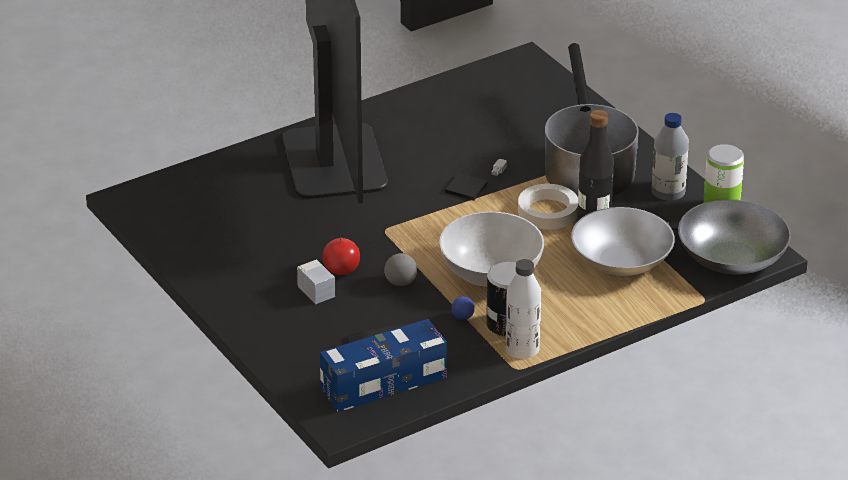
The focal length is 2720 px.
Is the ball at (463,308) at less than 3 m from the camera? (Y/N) N
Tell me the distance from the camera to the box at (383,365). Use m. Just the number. 4.42
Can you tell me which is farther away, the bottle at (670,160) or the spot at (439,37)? spot at (439,37)
